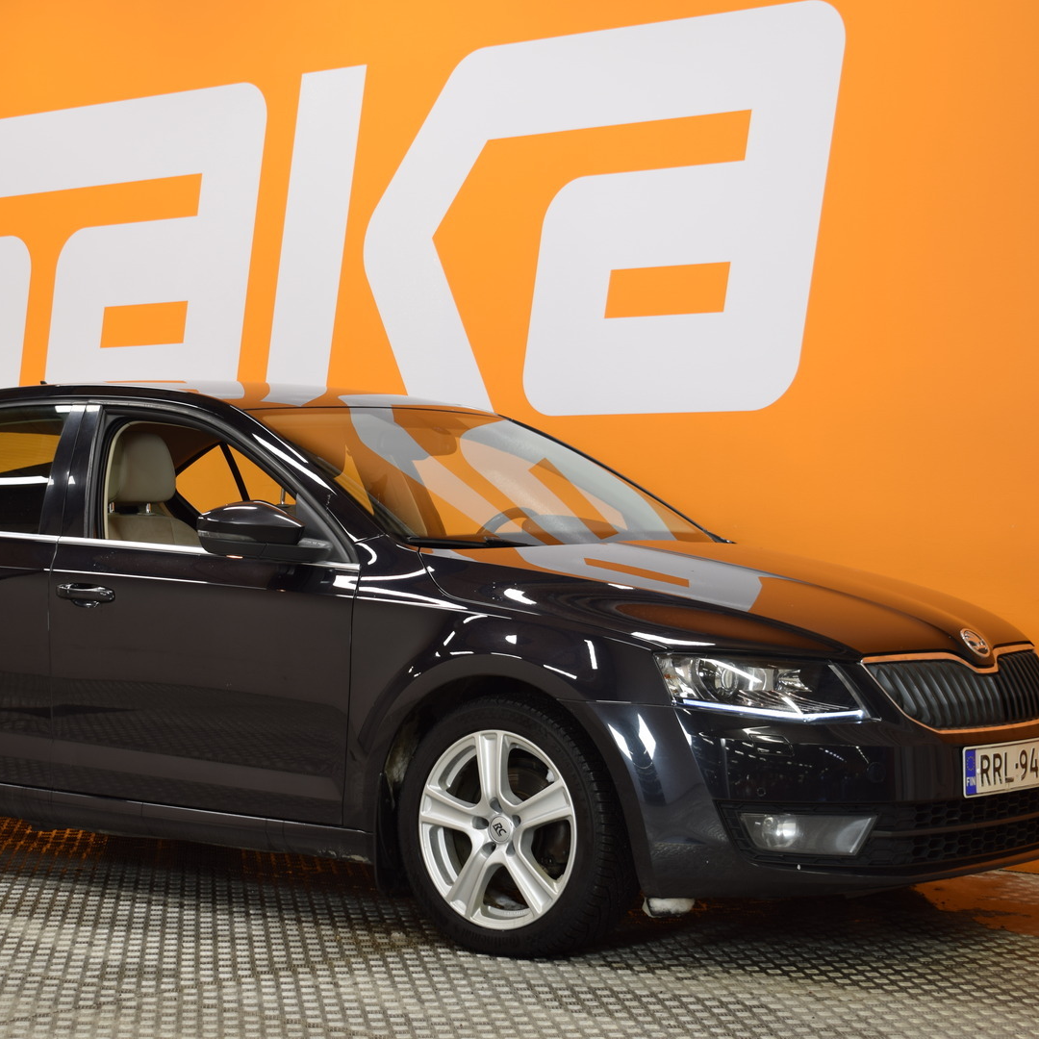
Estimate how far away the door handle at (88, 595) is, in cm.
696.6
